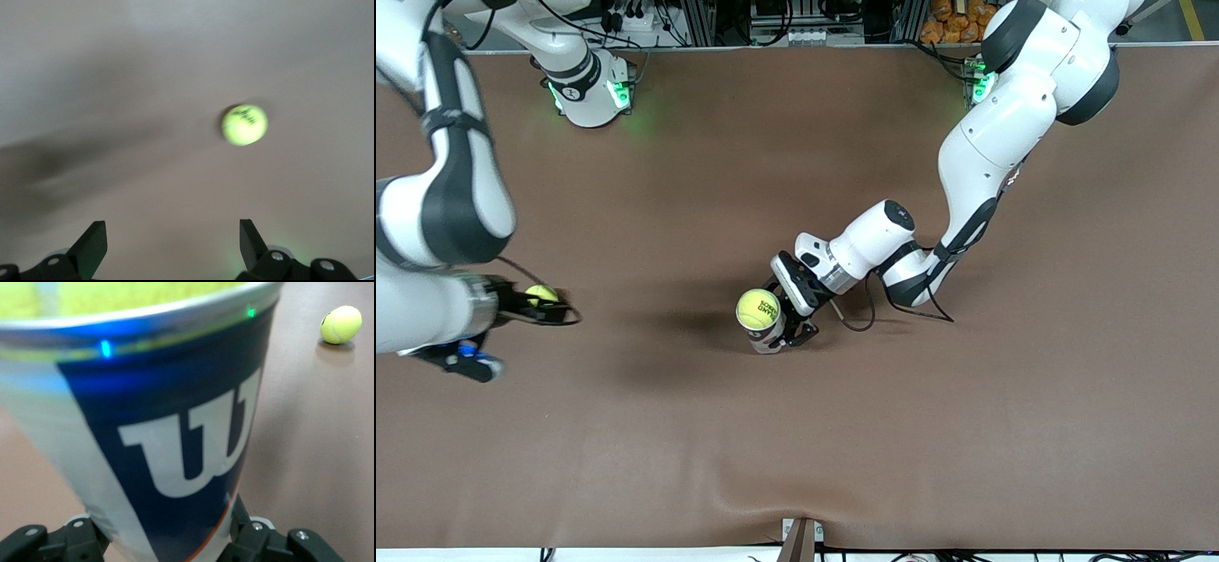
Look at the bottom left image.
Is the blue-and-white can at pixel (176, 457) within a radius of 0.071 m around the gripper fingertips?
no
